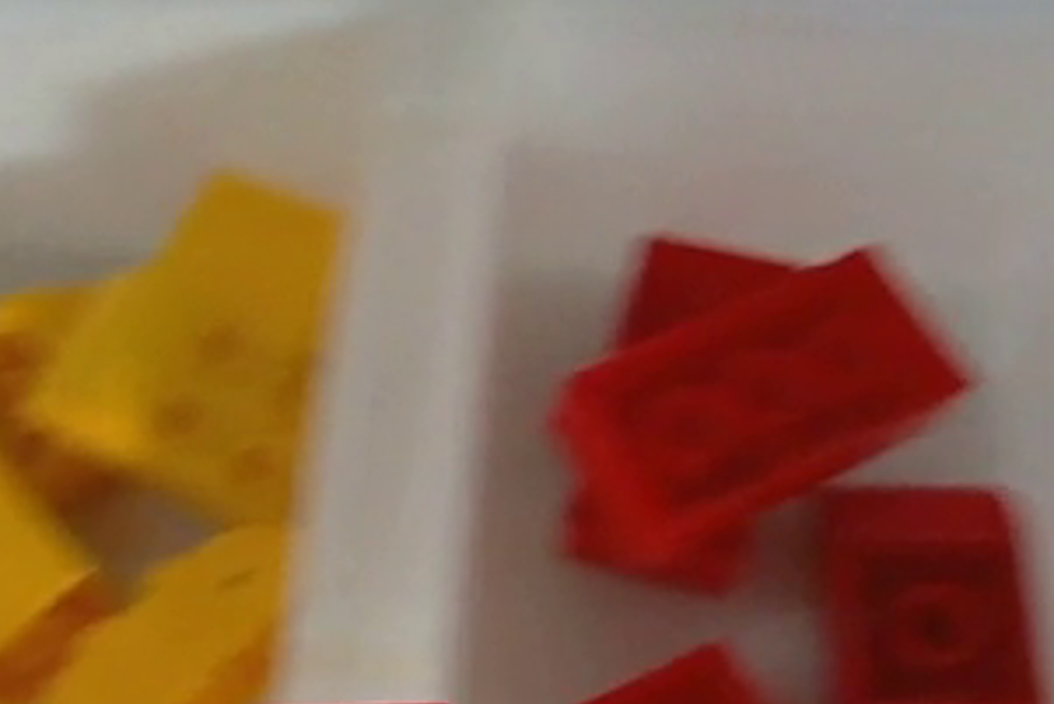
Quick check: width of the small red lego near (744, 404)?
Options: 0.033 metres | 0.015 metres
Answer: 0.033 metres
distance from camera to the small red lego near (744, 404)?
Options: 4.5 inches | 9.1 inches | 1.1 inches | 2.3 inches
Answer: 9.1 inches
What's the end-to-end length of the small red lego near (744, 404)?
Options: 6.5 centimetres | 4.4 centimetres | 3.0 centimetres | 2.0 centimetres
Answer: 6.5 centimetres
